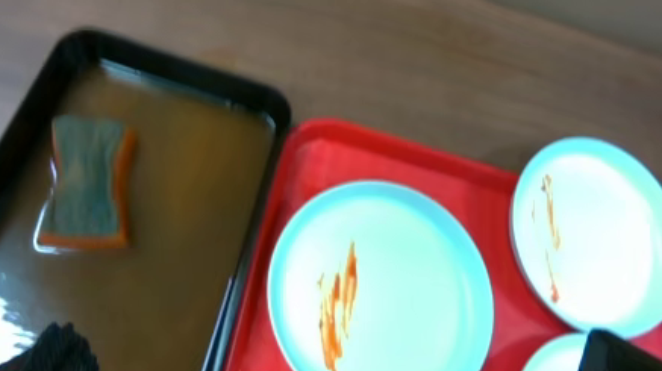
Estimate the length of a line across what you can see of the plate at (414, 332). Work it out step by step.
Actual span ≈ 18.2 cm
Edges: (268, 302), (493, 302)
Span in the image = 493 - 268 = 225 px
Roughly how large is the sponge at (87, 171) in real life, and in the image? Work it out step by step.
Actual span ≈ 9.5 cm
Edges: (82, 248), (92, 118)
Span in the image = sqrt((92 - 82)^2 + (248 - 118)^2) = 130 px
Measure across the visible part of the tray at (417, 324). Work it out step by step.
Actual span ≈ 24.6 cm
Edges: (248, 280), (531, 354)
Span in the image = sqrt((531 - 248)^2 + (354 - 280)^2) = 293 px
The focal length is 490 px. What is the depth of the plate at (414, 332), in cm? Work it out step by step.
Distance from the camera = focal length * actual span / span in the image = 490 * 18.2 / 225 = 39.6 cm
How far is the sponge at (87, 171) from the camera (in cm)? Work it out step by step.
Distance from the camera = focal length * actual span / span in the image = 490 * 9.5 / 130 = 35.8 cm
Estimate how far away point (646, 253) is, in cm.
47.5
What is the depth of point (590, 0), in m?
0.58
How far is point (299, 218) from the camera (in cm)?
38.8
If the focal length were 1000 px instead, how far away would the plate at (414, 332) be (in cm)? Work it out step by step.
Distance from the camera = focal length * actual span / span in the image = 1000 * 18.2 / 225 = 80.9 cm
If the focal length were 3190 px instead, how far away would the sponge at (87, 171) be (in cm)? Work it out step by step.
Distance from the camera = focal length * actual span / span in the image = 3190 * 9.5 / 130 = 233.1 cm
